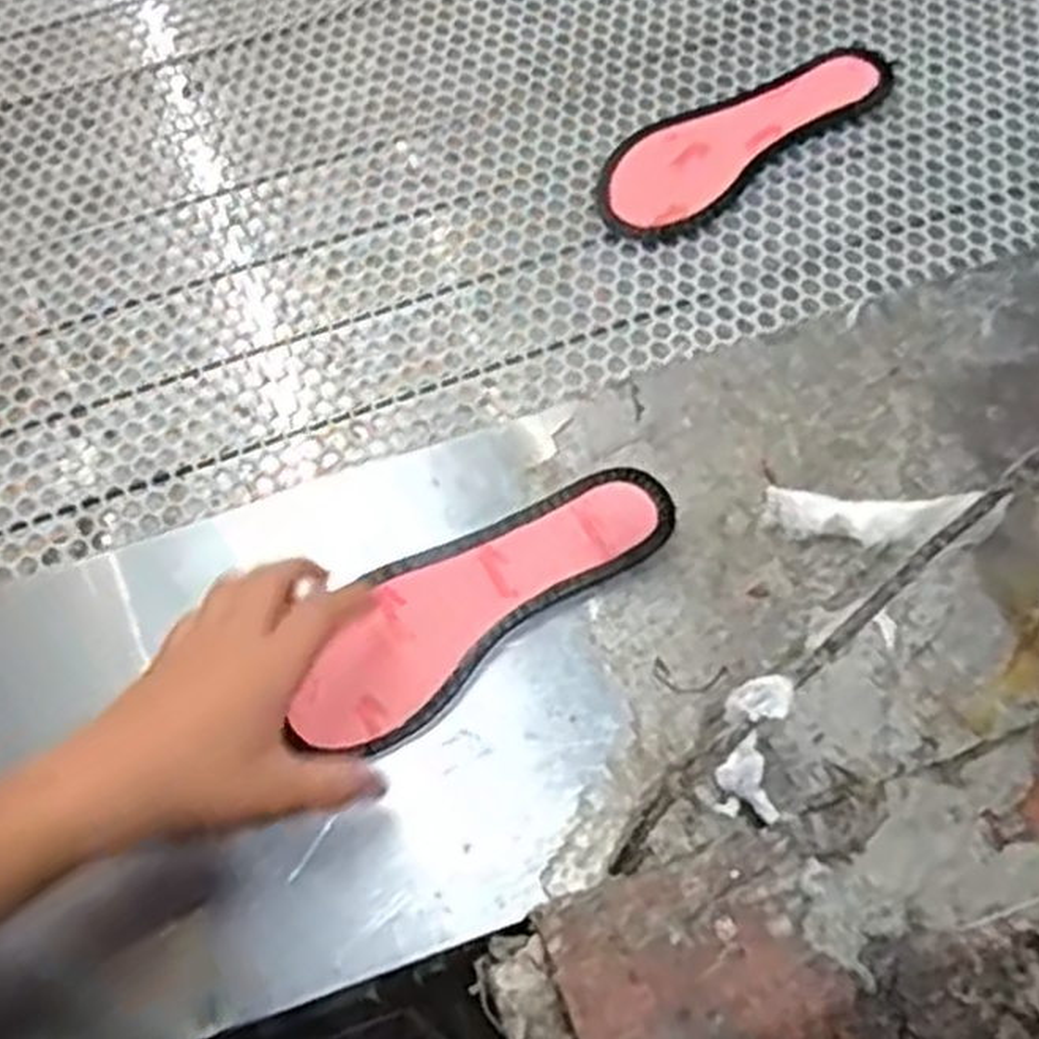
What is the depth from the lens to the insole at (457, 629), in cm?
57.6
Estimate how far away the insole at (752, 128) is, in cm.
74.8
